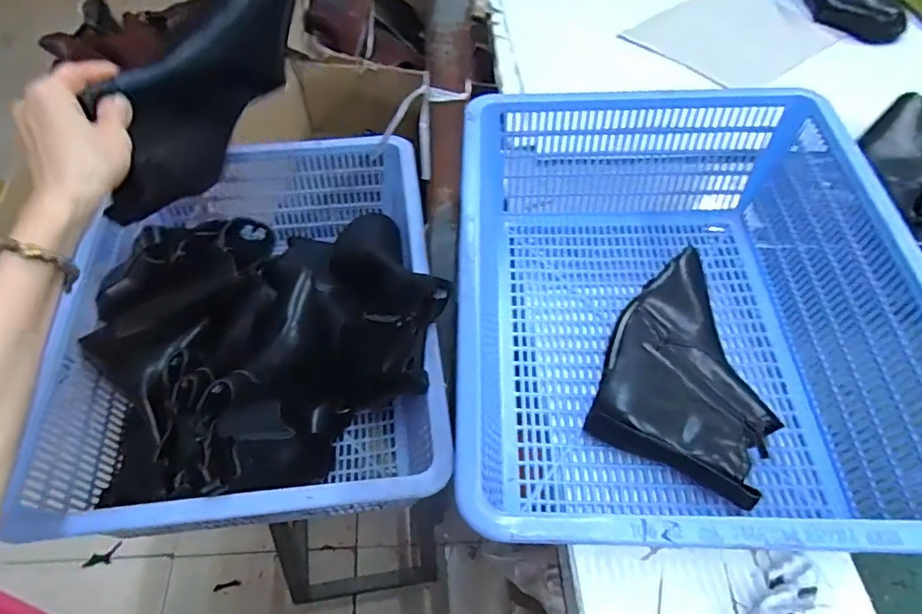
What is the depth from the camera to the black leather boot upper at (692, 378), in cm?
52.8
